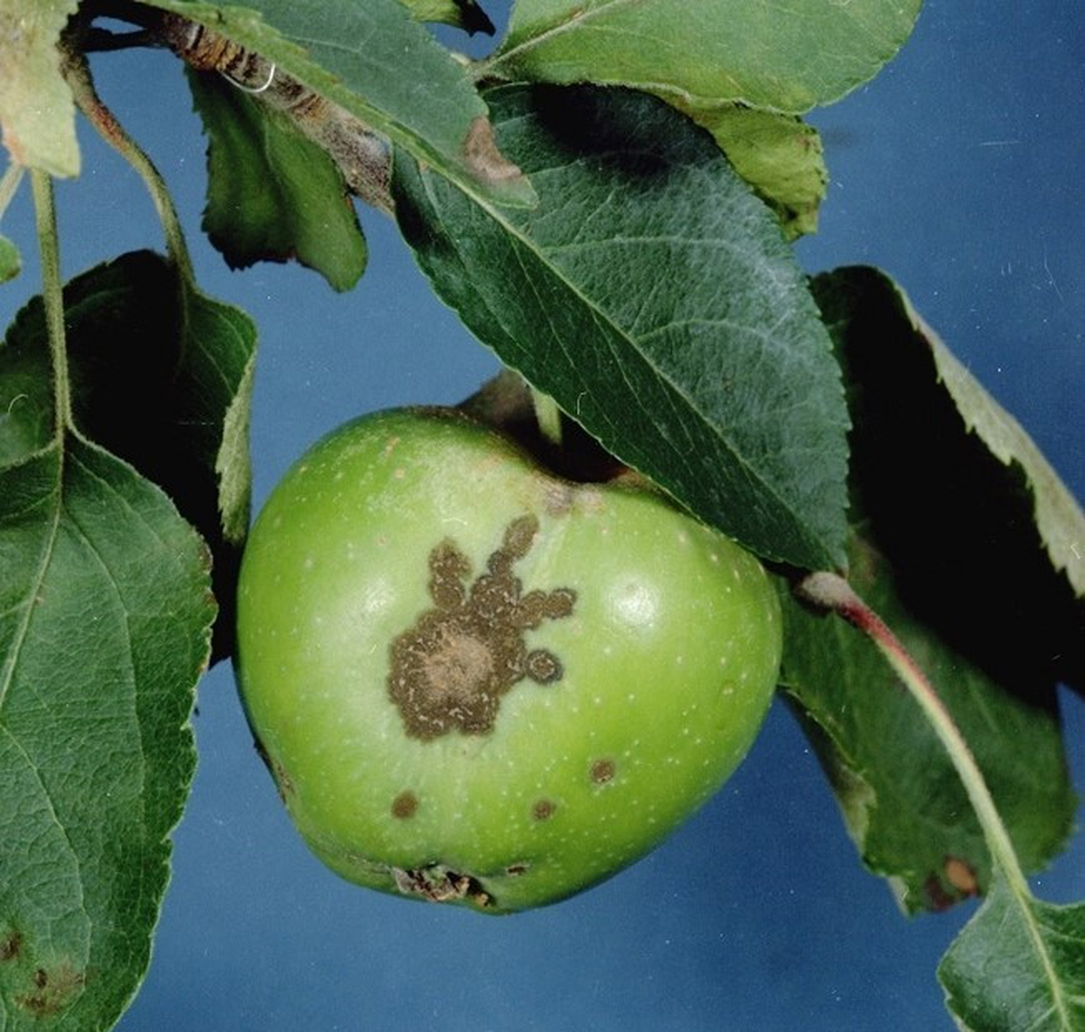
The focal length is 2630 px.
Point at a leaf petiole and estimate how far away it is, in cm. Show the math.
Position in the image: (54, 295)
Endpoints: (37, 168), (60, 435)
Size in pixels = √((60 − 37)² + (435 − 168)²) = 268 px
True size ≈ 2.9 cm
Depth = focal length × true size / size in pixels = 2630 × 2.9 / 268 = 28.5 cm
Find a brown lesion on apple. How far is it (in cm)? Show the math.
Position in the image: (473, 640)
Endpoints: (416, 738), (538, 521)
Size in pixels = √((538 − 416)² + (738 − 521)²) = 249 px
True size ≈ 2.6 cm
Depth = focal length × true size / size in pixels = 2630 × 2.6 / 249 = 27.5 cm
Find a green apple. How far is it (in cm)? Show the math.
Position in the image: (493, 659)
Endpoints: (243, 590), (753, 739)
Size in pixels = √((753 − 243)² + (739 − 590)²) = 531 px
True size ≈ 5.5 cm
Depth = focal length × true size / size in pixels = 2630 × 5.5 / 531 = 27.2 cm
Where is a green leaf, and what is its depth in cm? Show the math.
Position in the image: (649, 310)
Endpoints: (490, 94), (842, 540)
Size in pixels = √((842 − 490)² + (540 − 94)²) = 568 px
True size ≈ 5.8 cm
Depth = focal length × true size / size in pixels = 2630 × 5.8 / 568 = 26.9 cm
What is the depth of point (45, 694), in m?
0.28
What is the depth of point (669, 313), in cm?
26.9
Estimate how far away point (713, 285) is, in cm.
27.2
